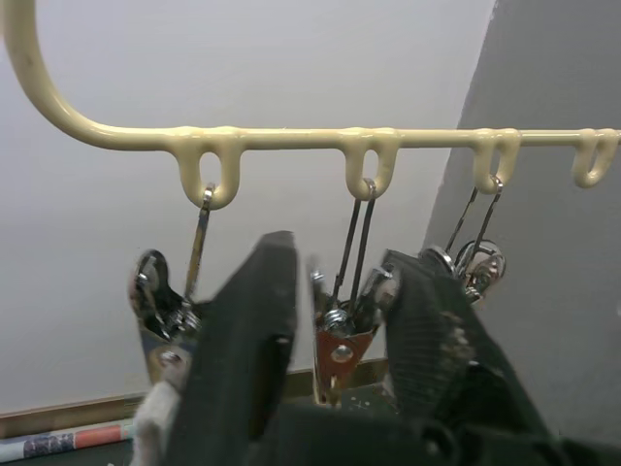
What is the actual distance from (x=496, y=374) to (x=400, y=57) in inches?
30.69

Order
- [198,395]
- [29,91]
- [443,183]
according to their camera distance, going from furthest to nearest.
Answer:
[443,183], [29,91], [198,395]

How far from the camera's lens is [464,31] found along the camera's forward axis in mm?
768

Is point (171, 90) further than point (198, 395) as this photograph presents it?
Yes

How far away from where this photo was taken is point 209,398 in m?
0.06

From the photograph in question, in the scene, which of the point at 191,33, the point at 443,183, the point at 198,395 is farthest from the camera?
the point at 443,183

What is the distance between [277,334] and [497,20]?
89.3cm

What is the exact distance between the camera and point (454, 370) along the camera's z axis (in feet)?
0.22

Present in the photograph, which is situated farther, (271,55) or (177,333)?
(271,55)

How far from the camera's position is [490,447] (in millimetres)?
50

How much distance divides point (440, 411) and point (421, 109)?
0.82 metres

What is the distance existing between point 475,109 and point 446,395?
2.885 ft

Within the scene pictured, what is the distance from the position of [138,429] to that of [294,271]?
0.06 meters

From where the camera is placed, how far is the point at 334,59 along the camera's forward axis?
696 millimetres

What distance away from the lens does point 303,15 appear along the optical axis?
645mm

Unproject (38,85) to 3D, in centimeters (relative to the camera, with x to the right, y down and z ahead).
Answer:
(-6.7, -3.5, 9.2)

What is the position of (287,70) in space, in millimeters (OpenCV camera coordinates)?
(-41, -281, 675)

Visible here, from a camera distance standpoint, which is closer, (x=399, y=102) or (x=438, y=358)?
(x=438, y=358)

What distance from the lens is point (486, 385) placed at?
0.06m

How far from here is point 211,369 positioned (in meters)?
0.06

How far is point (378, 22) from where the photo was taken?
2.288ft

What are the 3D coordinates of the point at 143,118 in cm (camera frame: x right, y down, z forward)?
(-27.8, -18.3, 62.9)
